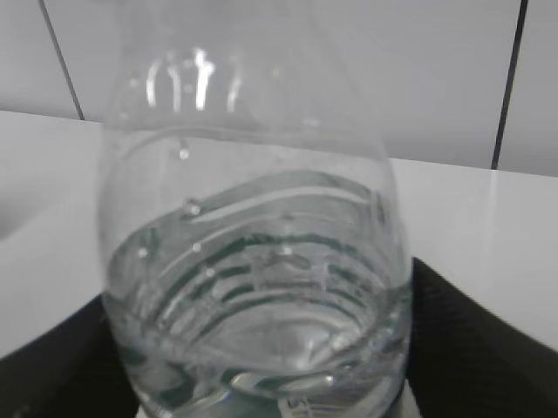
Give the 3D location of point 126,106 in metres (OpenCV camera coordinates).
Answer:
(-0.152, -0.085, 0.422)

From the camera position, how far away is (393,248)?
241 mm

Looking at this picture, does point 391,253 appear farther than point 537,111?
No

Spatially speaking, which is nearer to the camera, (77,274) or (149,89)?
(77,274)

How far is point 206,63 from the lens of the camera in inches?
14.55

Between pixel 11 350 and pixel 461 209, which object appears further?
pixel 461 209

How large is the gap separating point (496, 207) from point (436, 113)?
86 mm

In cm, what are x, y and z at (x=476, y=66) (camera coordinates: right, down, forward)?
(13.0, -8.4, 28.6)

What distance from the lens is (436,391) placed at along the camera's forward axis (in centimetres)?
9.3

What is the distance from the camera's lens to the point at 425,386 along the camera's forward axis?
9.9 centimetres

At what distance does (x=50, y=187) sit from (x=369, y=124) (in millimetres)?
260

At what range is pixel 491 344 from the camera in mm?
76

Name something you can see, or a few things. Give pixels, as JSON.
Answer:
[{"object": "bottle", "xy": [262, 279]}]

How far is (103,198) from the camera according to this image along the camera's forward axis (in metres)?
0.324

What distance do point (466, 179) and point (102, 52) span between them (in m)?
0.341

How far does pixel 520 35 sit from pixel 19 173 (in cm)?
39.7

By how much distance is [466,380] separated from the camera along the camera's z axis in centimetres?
7.9

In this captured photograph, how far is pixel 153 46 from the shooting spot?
382 millimetres
